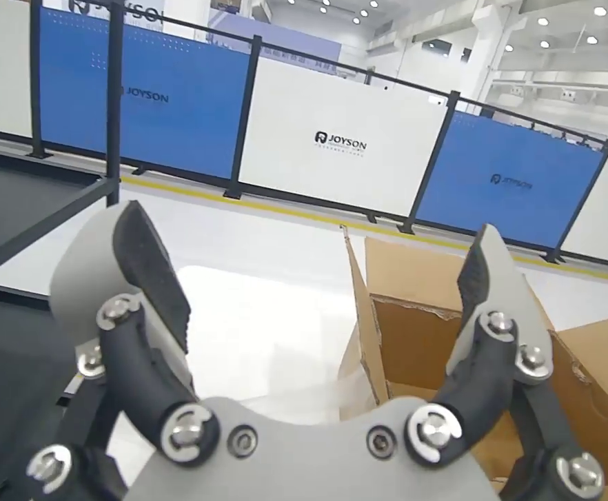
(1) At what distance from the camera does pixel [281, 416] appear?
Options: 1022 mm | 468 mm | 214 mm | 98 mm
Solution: 468 mm
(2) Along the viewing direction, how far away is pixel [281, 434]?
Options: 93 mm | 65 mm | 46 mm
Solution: 65 mm
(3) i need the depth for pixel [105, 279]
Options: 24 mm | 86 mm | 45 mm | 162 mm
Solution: 86 mm
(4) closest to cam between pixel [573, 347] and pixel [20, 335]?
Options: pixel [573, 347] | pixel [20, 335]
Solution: pixel [573, 347]
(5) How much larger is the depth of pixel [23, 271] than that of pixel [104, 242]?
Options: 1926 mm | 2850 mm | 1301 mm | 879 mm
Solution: 1301 mm
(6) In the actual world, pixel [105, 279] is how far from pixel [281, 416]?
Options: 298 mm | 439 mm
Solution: 439 mm
